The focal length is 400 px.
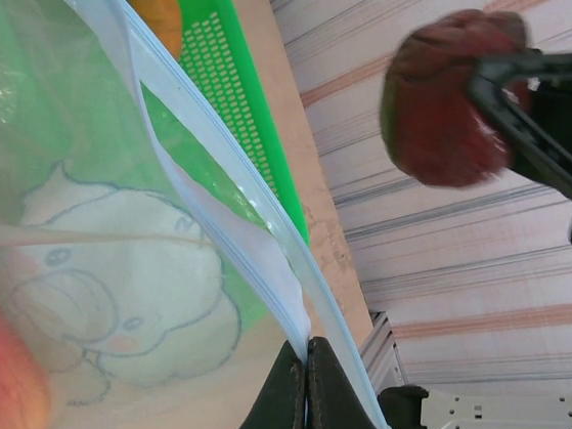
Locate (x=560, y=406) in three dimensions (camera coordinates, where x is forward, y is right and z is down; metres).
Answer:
(0.405, 0.290, 0.203)

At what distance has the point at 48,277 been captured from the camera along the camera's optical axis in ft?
0.66

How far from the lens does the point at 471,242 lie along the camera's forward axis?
0.72m

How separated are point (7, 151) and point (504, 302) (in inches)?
30.47

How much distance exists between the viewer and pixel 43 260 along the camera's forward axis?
198mm

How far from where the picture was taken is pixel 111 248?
0.699 feet

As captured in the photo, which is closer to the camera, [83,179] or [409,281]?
[83,179]

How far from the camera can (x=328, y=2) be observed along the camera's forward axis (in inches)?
29.91

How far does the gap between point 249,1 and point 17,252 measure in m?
0.63

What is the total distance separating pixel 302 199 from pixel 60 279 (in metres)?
0.48

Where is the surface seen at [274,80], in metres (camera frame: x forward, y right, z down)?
(0.687, -0.019, -0.230)

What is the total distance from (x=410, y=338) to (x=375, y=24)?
623 millimetres

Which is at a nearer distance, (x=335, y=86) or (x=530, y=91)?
(x=530, y=91)

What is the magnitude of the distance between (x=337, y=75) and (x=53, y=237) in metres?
0.68

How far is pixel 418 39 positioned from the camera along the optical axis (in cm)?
19.2

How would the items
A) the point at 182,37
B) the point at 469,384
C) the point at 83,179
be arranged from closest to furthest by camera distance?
the point at 83,179 < the point at 182,37 < the point at 469,384

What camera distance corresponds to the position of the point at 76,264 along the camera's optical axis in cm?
20.5

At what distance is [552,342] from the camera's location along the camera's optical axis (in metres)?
0.69

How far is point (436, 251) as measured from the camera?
2.486 ft

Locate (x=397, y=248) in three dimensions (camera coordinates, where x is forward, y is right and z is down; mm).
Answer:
(794, 224, 68)

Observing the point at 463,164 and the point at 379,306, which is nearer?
the point at 463,164

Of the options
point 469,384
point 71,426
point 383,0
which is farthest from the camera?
point 469,384

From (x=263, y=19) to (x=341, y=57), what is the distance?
16.4 cm
